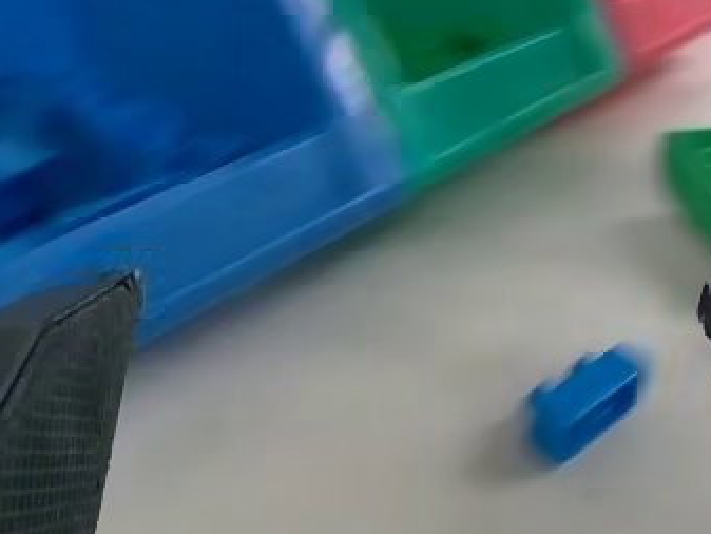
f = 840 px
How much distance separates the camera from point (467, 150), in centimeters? It's 24.4 centimeters away.
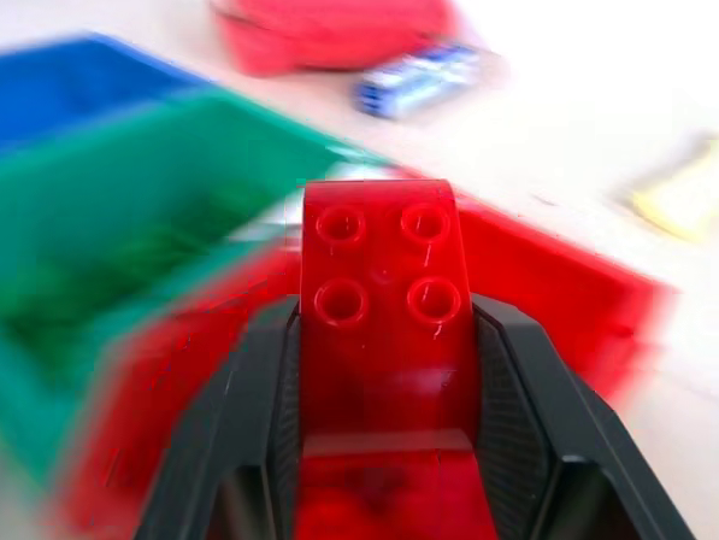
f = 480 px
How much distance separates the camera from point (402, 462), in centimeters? It's 8.3 centimeters away.
